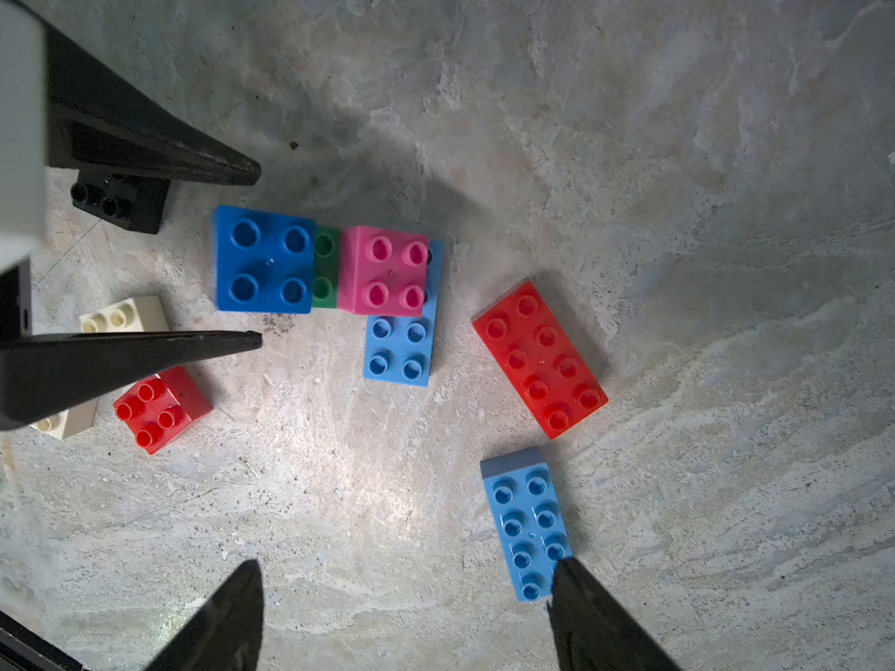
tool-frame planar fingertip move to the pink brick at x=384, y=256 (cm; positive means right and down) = -1, -4
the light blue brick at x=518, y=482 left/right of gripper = right
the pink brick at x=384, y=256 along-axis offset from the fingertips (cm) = 10
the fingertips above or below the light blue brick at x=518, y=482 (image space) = below
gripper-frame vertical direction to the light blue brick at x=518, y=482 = down
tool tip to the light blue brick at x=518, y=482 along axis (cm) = 8
